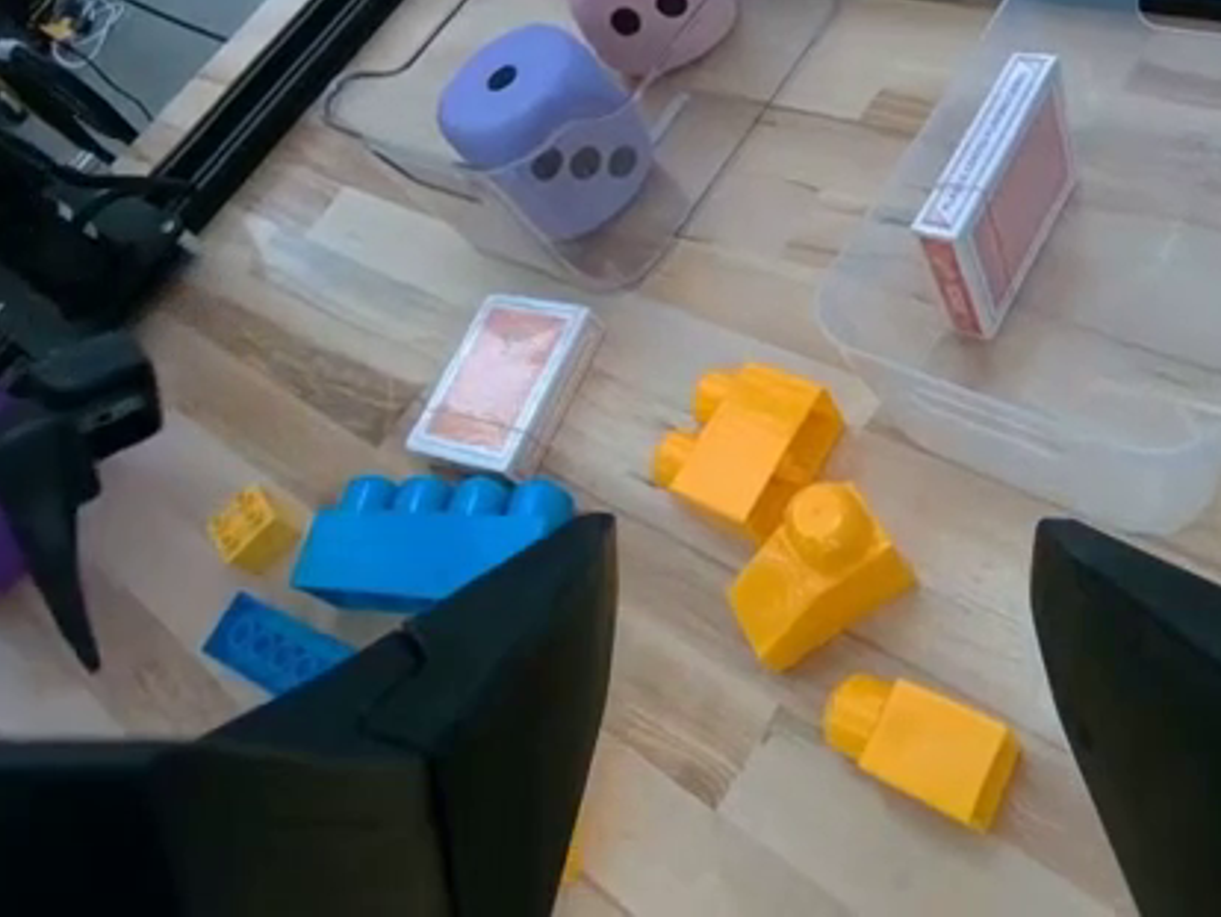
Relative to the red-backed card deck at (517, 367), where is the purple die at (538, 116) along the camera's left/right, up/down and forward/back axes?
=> Right 1.1 centimetres, up 11.8 centimetres, back 0.8 centimetres.
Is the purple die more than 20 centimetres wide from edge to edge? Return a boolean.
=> False
